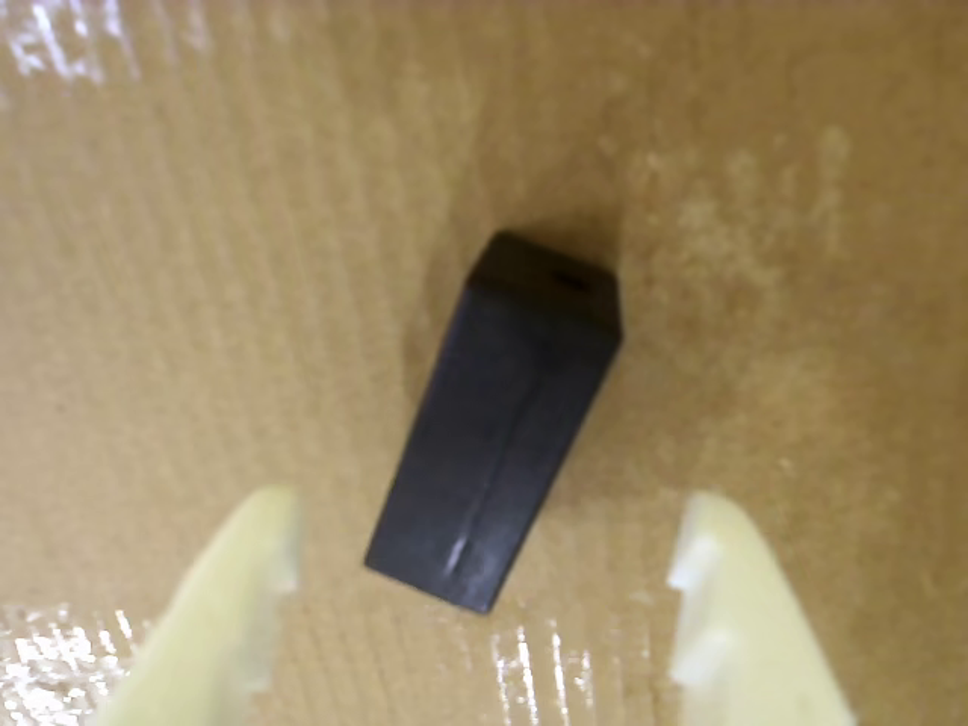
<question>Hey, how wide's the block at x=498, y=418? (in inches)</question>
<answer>About 0.6 inches.</answer>
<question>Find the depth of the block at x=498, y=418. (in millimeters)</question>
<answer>About 122 millimeters.</answer>
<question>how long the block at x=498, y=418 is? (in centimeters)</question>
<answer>About 3.7 centimeters.</answer>
